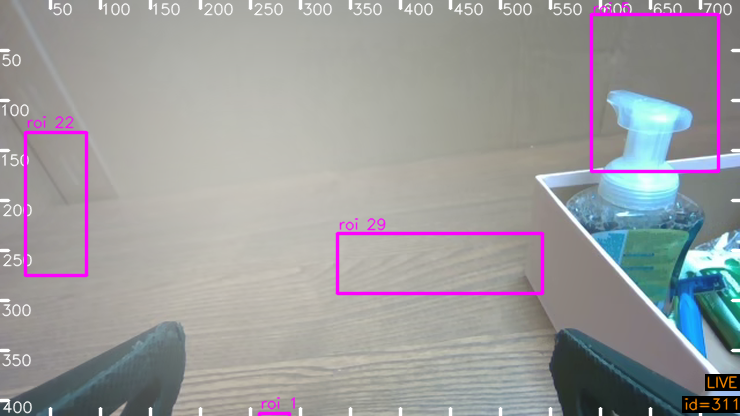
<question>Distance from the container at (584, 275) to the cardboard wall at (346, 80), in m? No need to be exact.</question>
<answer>0.42 m</answer>
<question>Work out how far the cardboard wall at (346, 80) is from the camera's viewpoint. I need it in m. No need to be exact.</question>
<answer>0.54 m</answer>
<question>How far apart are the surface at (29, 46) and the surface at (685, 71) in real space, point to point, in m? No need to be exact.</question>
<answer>0.94 m</answer>
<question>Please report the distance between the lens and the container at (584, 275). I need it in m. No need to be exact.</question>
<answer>0.23 m</answer>
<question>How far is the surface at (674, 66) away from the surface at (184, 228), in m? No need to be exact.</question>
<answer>0.75 m</answer>
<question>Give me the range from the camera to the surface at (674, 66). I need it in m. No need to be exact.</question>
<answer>0.56 m</answer>
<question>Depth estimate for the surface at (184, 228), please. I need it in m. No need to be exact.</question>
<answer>0.51 m</answer>
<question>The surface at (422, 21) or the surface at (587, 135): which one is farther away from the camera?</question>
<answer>The surface at (587, 135)</answer>
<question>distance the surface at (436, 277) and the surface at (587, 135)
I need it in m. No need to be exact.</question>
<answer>0.42 m</answer>
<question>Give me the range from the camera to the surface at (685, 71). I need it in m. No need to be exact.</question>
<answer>0.56 m</answer>
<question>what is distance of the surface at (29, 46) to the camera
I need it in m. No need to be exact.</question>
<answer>0.50 m</answer>
